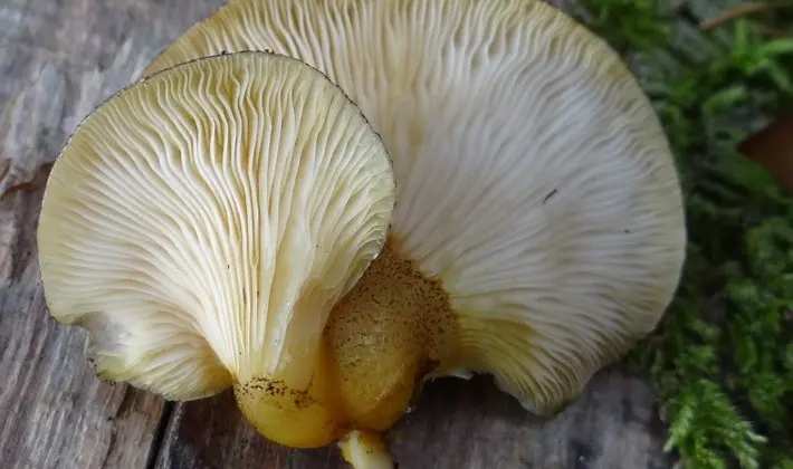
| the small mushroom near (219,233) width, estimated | 4.2 centimeters. |
